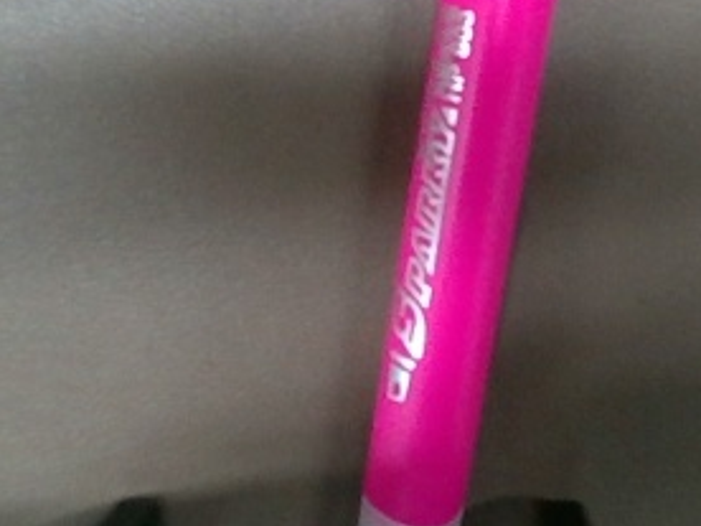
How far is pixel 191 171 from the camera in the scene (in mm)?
134

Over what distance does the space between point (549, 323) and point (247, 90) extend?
55 mm

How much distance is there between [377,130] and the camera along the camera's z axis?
13.4 centimetres

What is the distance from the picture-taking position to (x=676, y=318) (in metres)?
0.145

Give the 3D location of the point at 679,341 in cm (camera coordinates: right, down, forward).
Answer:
(4.9, 1.2, 14.6)

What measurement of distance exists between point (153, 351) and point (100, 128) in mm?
32

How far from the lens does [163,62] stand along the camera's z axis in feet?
0.425

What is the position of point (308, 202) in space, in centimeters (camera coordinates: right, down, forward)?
(-0.6, -0.9, 13.6)

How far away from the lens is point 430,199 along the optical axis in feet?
0.402

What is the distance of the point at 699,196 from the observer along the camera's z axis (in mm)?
139

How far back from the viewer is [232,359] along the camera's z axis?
14.3cm

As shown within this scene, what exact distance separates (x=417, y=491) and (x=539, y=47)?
2.40 inches

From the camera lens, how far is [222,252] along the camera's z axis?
13.8 centimetres

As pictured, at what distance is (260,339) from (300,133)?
30mm

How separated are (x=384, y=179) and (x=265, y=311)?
2.5 cm

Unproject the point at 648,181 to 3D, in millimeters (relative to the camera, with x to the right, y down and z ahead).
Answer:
(43, -12, 138)

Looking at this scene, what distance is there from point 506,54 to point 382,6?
0.021 m

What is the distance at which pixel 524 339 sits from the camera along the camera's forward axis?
5.69 inches
